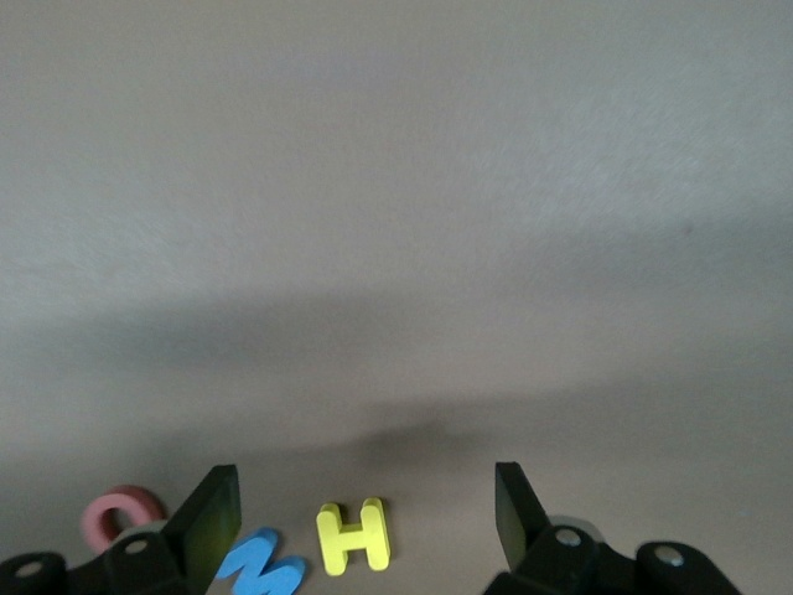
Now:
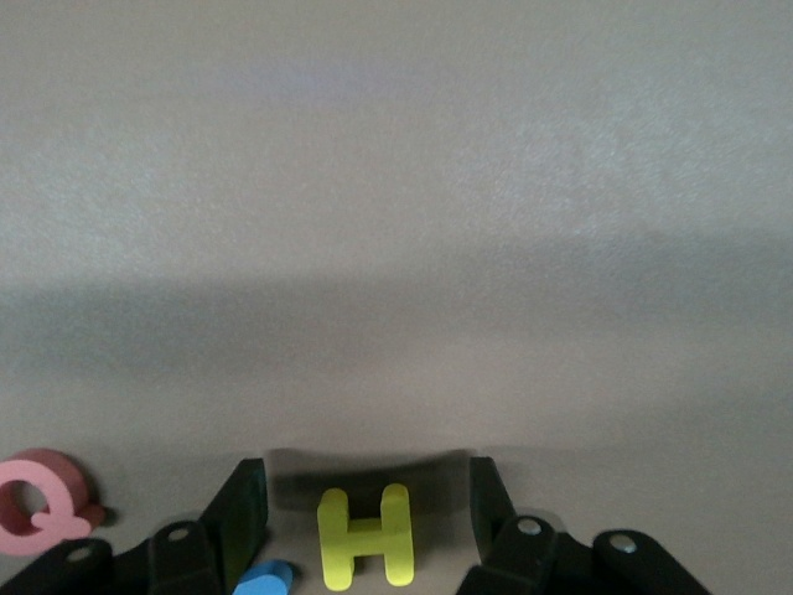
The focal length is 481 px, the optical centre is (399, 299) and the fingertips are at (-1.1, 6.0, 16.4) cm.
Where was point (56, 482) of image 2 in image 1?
[139, 508]
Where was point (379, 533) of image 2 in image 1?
[361, 533]
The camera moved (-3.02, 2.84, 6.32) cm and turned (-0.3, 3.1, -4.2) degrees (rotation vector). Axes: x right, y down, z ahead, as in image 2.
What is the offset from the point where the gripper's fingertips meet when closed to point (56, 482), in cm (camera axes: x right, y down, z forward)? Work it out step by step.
Same point in image 1: (139, 508)
Lens distortion: small
Corrected for the turn = (139, 508) rotated by (0.3, -3.1, 4.2) degrees = (90, 491)
Parallax in x = 90 - 56 = 34 px
Pixels from centre = 90 - 399 = -309 px
Depth = (focal length * move right - pixels from centre * move ahead) / parallax = (481 * (-3.02) - (-309) * 6.32) / 34 = (-1452.62 - (-1952.88)) / 34 = 500.26 / 34 = 14.7 cm
Right of the camera ~ -10.6 cm
Down from the camera ~ 5.7 cm
From the fingertips = (right, down, depth) - fingertips = (-10.6, 5.7, 14.7) - (-1.1, 6.0, 16.4) = (-9.5, -0.3, -1.7) cm
Between the fingers? no
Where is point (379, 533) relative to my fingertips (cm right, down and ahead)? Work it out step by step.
Same point in image 1: (361, 533)
Lens distortion: small
Corrected for the turn = (361, 533) rotated by (0.3, -3.1, 4.2) degrees = (318, 527)
Parallax in x = 318 - 379 = -61 px
Pixels from centre = 318 - 399 = -81 px
Depth = (focal length * move right - pixels from centre * move ahead) / parallax = (481 * (-3.02) - (-81) * 6.32) / (-61) = (-1452.62 - (-511.92)) / (-61) = -940.7 / (-61) = 15.4 cm
Right of the camera = (x - centre x) * depth / focal length = (379 - 399) * 15.4 / 481 = -0.6 cm
Down from the camera = (y - centre y) * depth / focal length = (533 - 299) * 15.4 / 481 = 7.5 cm
From the fingertips = (right, down, depth) - fingertips = (-0.6, 7.5, 15.4) - (-1.1, 6.0, 16.4) = (0.5, 1.5, -1.0) cm
Between the fingers? maybe
